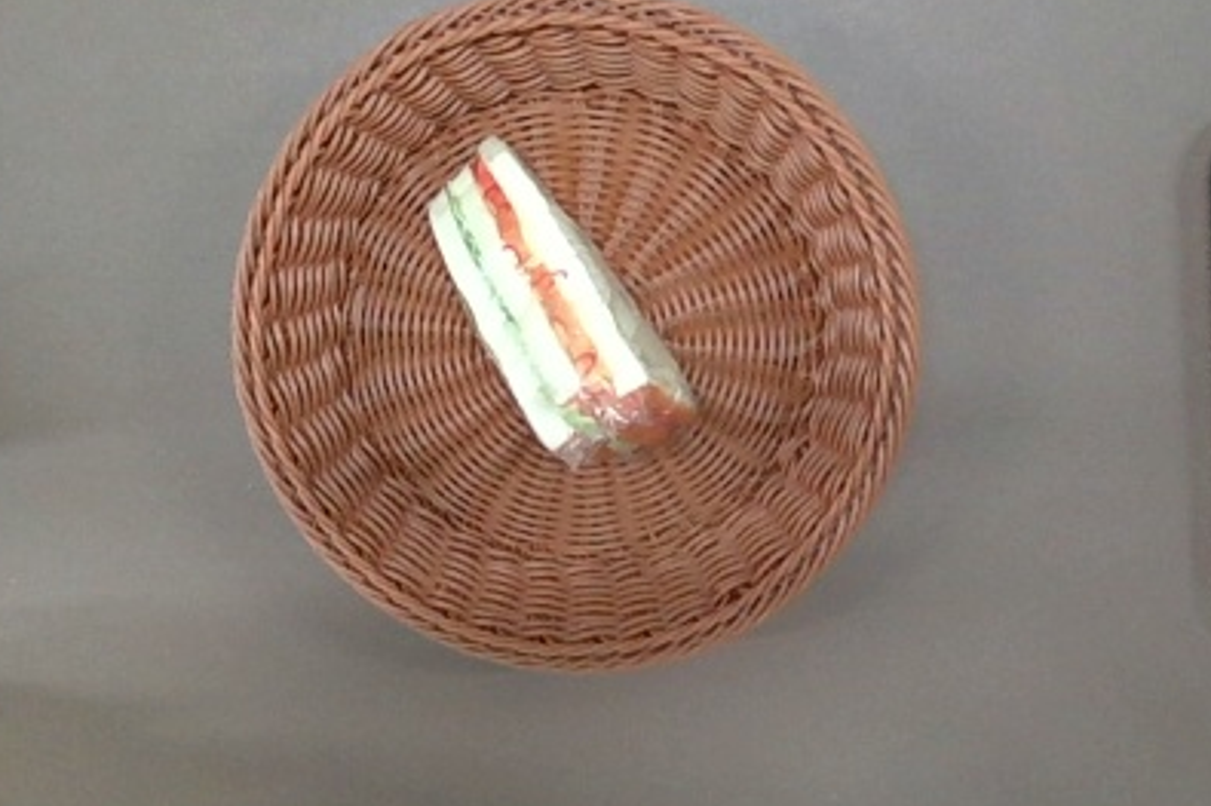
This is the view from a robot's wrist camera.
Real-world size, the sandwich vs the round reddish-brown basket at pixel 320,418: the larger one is the round reddish-brown basket.
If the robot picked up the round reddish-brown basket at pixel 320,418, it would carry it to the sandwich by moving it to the right in the frame.
